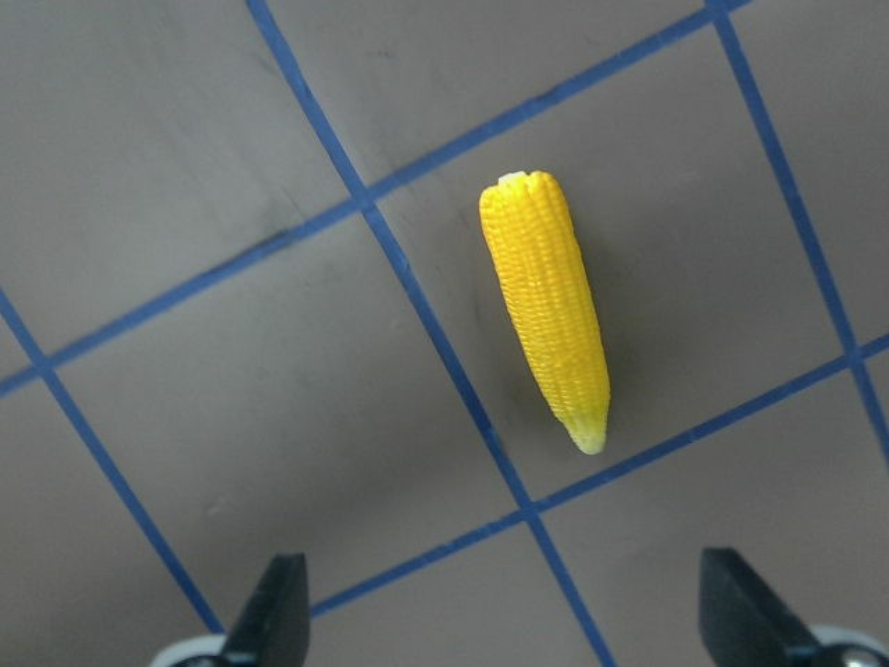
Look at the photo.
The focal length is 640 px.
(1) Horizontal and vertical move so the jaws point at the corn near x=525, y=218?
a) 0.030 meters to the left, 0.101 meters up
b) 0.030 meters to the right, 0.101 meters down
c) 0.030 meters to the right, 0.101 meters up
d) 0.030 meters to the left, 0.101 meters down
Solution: c) 0.030 meters to the right, 0.101 meters up
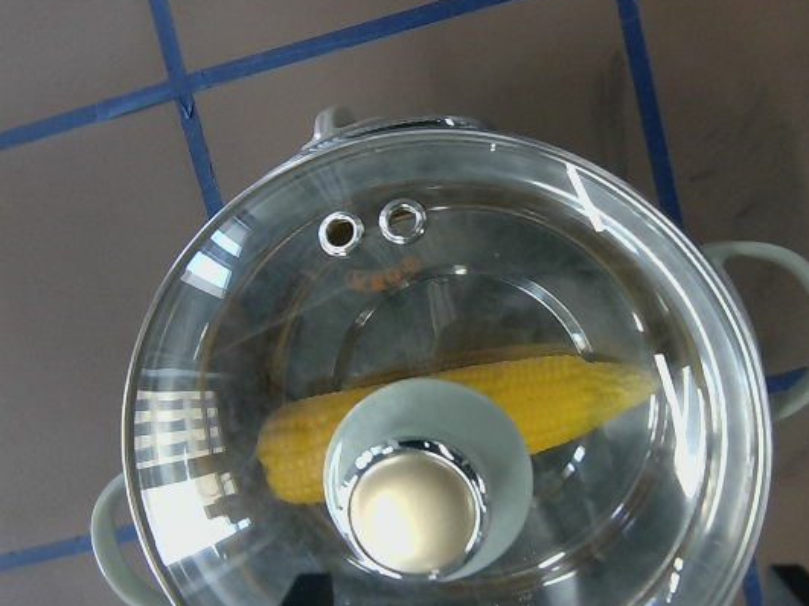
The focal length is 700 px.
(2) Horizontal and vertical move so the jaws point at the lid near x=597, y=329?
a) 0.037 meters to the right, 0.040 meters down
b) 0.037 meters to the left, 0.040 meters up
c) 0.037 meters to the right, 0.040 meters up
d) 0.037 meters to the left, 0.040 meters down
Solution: c) 0.037 meters to the right, 0.040 meters up
